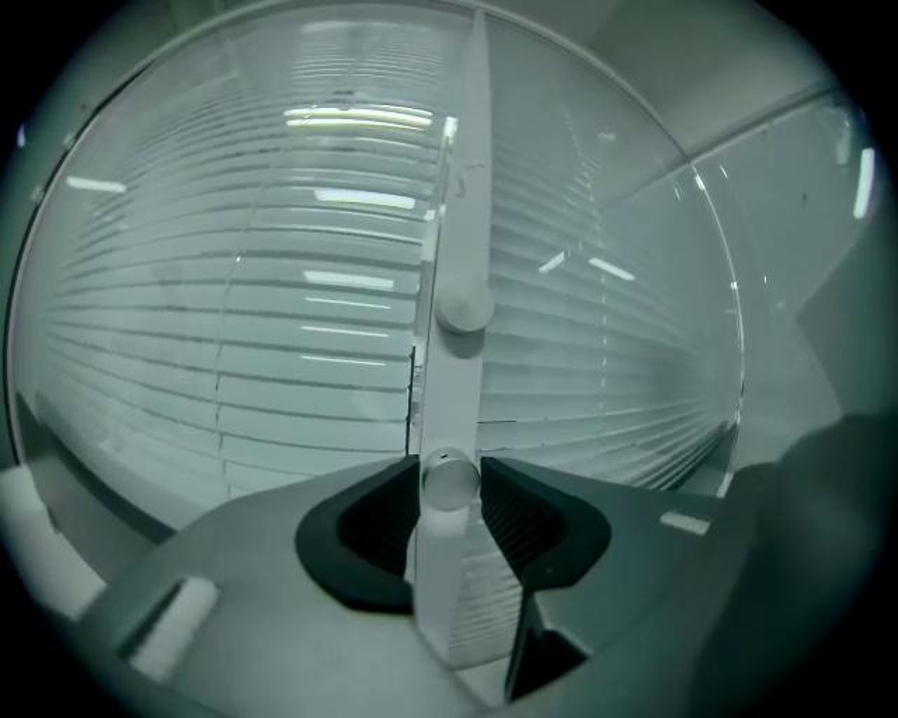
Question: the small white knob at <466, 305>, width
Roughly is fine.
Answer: 1 inch.

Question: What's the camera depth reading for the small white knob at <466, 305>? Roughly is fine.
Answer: 4 inches.

